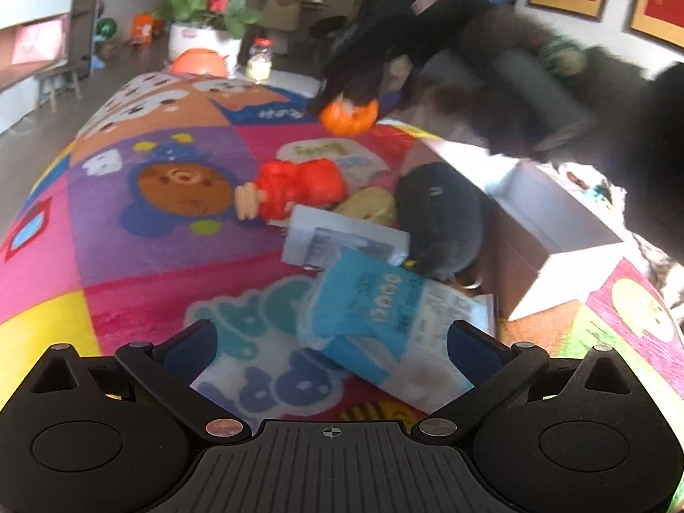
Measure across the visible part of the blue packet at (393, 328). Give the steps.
True size ≈ 6.5 cm
Edges: (370, 383), (416, 274)
Size in the image = sqrt((416 - 370)^2 + (383 - 274)^2) = 118 px
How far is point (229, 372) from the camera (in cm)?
17.3
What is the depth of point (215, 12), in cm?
97.6
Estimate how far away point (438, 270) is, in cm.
22.7
